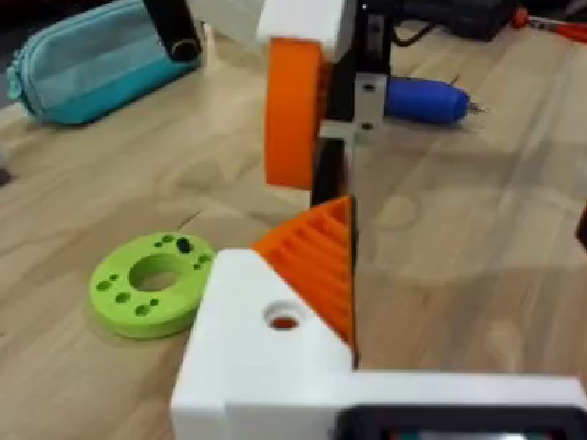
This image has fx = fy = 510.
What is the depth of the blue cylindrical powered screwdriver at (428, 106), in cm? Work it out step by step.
Physical size: about 4.5 cm
Opposite edges: (426, 121), (432, 81)
Size in pixels = sqrt((432 - 426)^2 + (121 - 81)^2) = 40 px
Distance from the camera = focal length * physical size / size in pixels = 510 * 4.5 / 40 = 57.4 cm
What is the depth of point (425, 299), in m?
0.37
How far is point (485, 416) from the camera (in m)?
0.09
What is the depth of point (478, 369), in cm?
32.8
